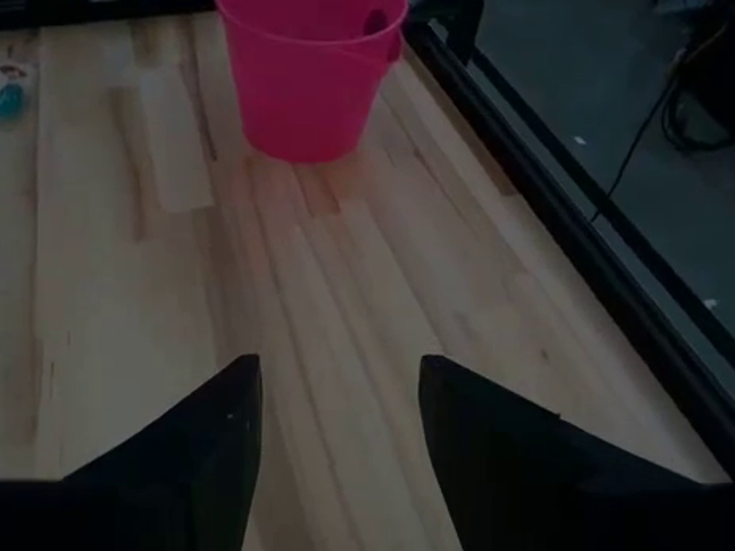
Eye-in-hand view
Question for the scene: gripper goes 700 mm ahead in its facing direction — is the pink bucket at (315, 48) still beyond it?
no
